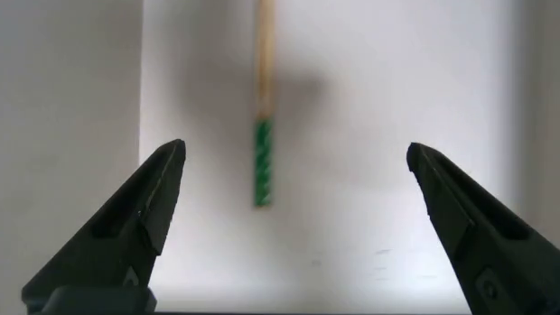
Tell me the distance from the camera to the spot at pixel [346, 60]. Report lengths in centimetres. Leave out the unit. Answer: 21.4
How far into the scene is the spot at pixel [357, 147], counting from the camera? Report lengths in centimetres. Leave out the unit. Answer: 22.4
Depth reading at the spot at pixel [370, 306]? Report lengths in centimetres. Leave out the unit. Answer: 24.8
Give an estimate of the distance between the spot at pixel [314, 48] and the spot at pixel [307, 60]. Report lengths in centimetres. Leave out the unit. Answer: 1.0
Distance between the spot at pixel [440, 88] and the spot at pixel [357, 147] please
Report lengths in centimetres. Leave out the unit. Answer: 7.5
